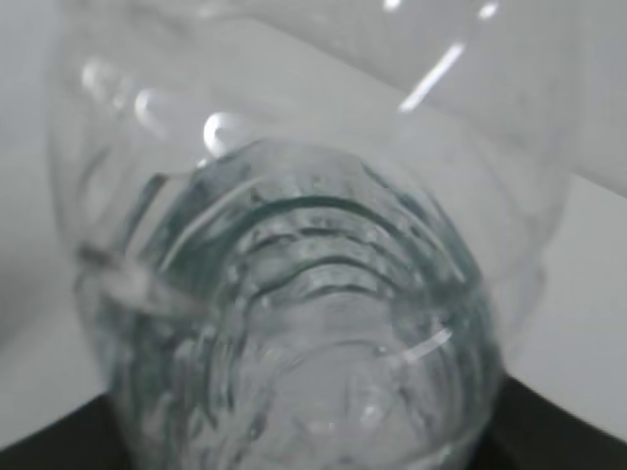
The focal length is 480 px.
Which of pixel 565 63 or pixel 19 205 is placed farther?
pixel 565 63

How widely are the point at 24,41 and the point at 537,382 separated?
15.80 inches

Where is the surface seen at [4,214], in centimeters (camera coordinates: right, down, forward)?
(-15.3, -0.1, 23.8)

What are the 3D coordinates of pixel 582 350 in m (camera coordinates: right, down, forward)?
(0.161, 0.080, 0.293)

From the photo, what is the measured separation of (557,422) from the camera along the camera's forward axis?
6.7cm

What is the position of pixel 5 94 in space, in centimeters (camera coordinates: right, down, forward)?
(-19.2, -7.6, 30.0)

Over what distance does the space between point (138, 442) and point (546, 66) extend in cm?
44.2

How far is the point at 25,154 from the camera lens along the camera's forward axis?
0.270 m

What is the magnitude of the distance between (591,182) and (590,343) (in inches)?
8.44

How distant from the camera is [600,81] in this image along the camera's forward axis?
0.417m

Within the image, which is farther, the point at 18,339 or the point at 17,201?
the point at 17,201

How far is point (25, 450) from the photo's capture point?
0.062 metres

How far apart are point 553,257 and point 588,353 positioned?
0.081m

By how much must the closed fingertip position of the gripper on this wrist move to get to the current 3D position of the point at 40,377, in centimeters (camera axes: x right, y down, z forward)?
(-10.6, 3.7, 6.8)

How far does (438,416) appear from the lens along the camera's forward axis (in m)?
0.085

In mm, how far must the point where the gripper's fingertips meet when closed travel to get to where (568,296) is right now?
269

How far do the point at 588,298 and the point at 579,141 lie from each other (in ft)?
0.608

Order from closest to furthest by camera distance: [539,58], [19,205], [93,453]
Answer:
[93,453] → [19,205] → [539,58]

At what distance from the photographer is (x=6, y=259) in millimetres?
221

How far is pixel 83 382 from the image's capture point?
7.59 inches

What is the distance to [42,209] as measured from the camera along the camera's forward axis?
248 millimetres

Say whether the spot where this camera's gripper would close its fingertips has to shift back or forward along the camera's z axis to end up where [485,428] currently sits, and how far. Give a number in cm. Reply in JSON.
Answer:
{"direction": "back", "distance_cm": 5.5}

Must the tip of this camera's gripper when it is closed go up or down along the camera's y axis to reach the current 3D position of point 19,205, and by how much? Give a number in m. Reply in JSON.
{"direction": "up", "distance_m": 0.032}

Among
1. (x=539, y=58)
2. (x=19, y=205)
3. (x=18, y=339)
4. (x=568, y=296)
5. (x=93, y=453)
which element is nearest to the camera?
(x=93, y=453)

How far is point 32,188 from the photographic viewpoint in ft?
0.837

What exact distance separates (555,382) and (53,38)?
402 mm

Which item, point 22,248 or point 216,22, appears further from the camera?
point 216,22
